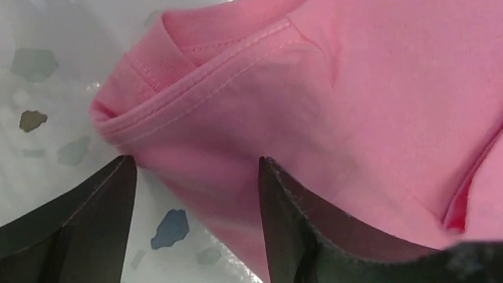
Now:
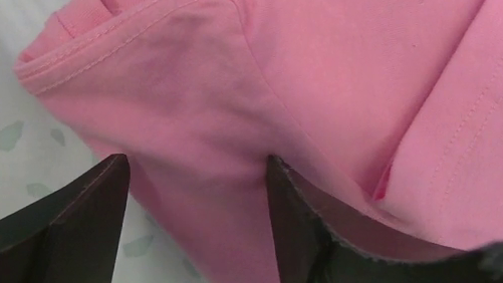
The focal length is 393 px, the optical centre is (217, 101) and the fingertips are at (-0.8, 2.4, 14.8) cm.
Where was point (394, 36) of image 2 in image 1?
[471, 72]
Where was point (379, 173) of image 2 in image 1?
[448, 202]
